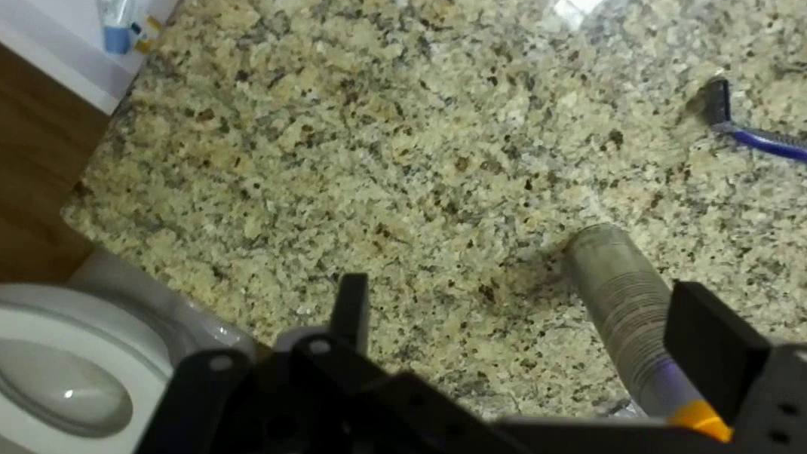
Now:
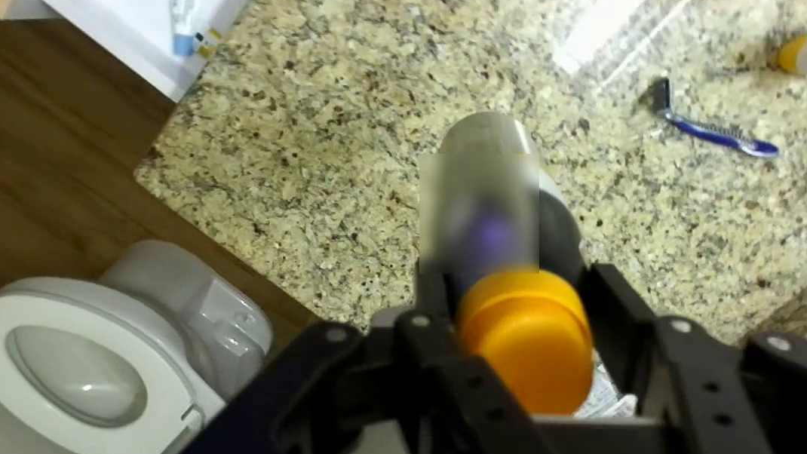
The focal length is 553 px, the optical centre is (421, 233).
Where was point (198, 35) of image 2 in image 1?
[134, 27]
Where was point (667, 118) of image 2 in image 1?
[724, 130]
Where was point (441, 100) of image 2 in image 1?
[437, 114]
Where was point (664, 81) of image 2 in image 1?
[721, 82]
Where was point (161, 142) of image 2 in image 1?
[89, 175]
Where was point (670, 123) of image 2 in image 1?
[726, 133]
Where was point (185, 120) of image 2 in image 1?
[116, 148]
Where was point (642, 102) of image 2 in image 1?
[690, 108]
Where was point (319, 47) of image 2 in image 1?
[278, 51]
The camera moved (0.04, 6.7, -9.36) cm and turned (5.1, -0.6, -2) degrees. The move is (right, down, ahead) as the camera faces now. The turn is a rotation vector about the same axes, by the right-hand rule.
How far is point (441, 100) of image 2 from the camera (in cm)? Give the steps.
Same point in image 1: (437, 114)
Lens distortion: small
With the camera's turn undone = (437, 114) rotated by (-5.1, 0.6, 2) degrees = (446, 165)
Parallax in y = 165 − 100 = 65 px
Pixels from centre = 165 − 233 = -68 px
Depth = (focal length × move down − pixels from centre × move ahead) ÷ parallax = (553 × 6.7 − (-68) × (-9.36)) ÷ 65 = (3705.1 − 636.48) ÷ 65 = 3068.62 ÷ 65 = 47.2 cm
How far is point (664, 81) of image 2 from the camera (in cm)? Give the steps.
Same point in image 1: (721, 82)
Lens distortion: small
With the camera's turn undone = (721, 82) rotated by (-5.1, 0.6, 2) degrees = (727, 143)
Parallax in x = 727 − 664 = 63 px
Pixels from centre = 727 − 421 = 306 px
Depth = (focal length × move right − pixels from centre × move ahead) ÷ parallax = (553 × 0.04 − 306 × (-9.36)) ÷ 63 = (22.12 − (-2864.16)) ÷ 63 = 2886.28 ÷ 63 = 45.8 cm
